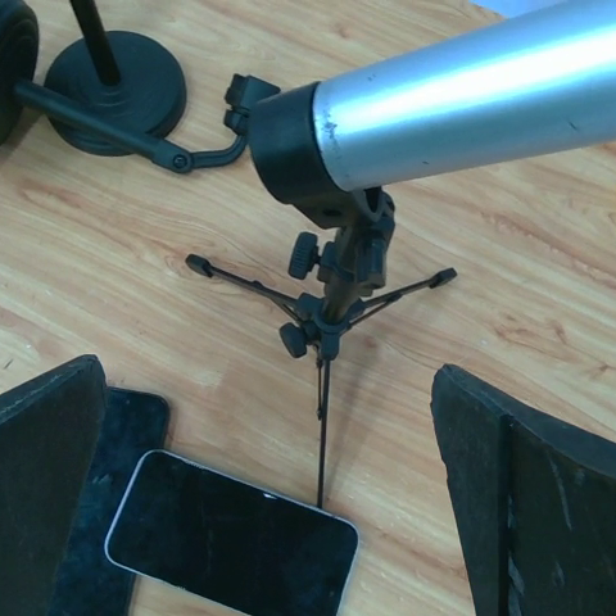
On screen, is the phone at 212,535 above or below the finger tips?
The phone at 212,535 appears below the finger tips in the frame.
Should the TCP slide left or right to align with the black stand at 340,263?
In this image, the black stand at 340,263 sits on the gripper's right.
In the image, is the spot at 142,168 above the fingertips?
Yes.
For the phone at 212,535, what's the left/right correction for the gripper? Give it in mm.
Laterally, the phone at 212,535 lies away from the gripper tips by 41 mm to the left.
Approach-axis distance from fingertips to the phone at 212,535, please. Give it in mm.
The forward offset of the phone at 212,535 from the gripper's fingertips along the tool axis is 25 mm.
